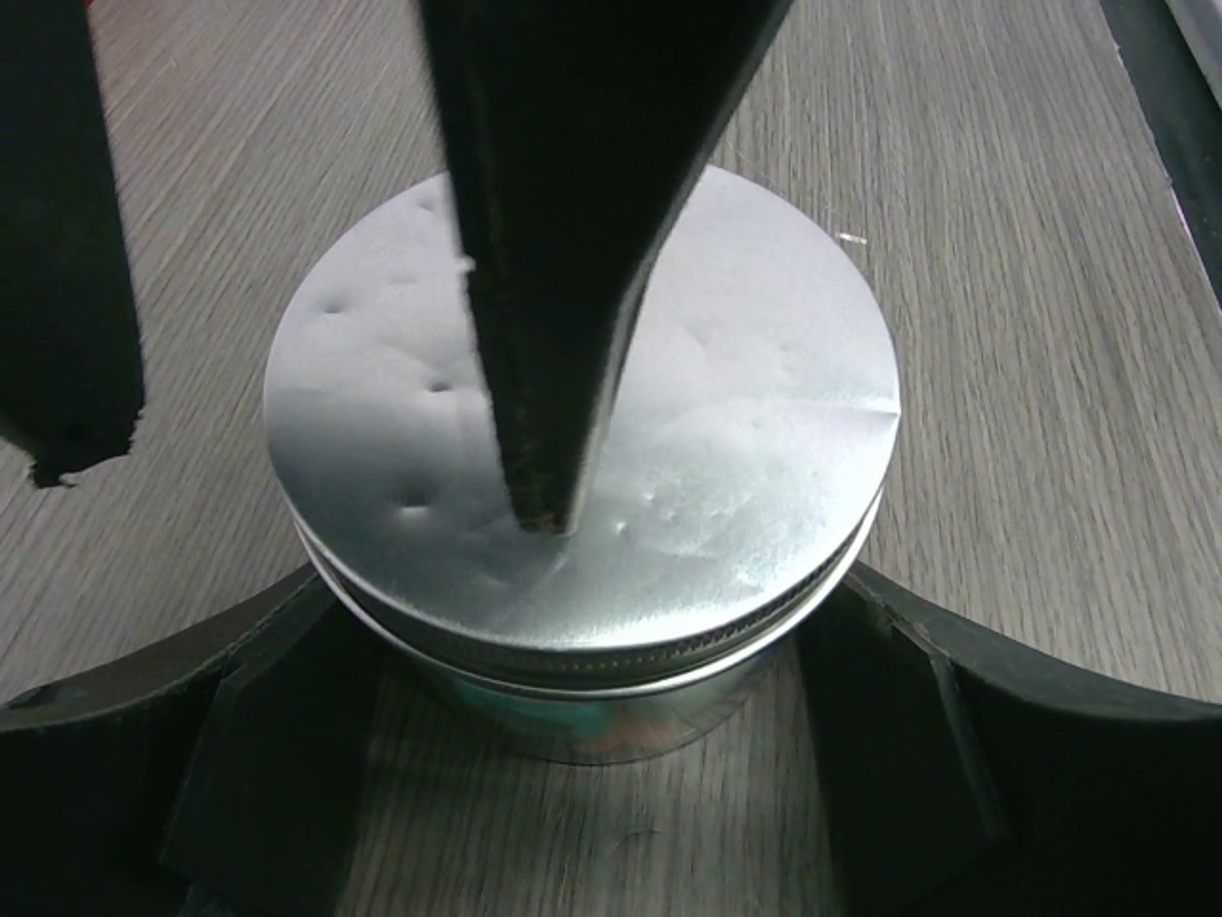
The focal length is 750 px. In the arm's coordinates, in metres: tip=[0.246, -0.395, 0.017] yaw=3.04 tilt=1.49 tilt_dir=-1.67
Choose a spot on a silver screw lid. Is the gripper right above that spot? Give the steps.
Silver screw lid: at (697, 425)
Going straight down, the gripper lands at: (597, 569)
Error right in the image ≈ 0.016 m
Error up in the image ≈ -0.015 m, after correcting for the viewing angle (in raw pixels, the point is above the landing spot)
Image right, in the arm's axes = (cos(yaw), sin(yaw)) = (cos(3.04), sin(3.04)) = (-0.995, 0.101)
Image up, in the arm's axes = (-sin(yaw), cos(yaw)) = (-0.101, -0.995)
Move = error right * image right + error up * image up = 0.016 * (-0.995, 0.101) + (-0.015) * (-0.101, -0.995) = (-0.014, 0.017) m
Goal = tip + move = (0.246, -0.395) + (-0.014, 0.017) = (0.232, -0.378) m
Distance to move = sqrt((-0.014)^2 + 0.017^2) = 0.022 m
Lined up (within 0.02 m)? 0.022 >= 0.02, so no
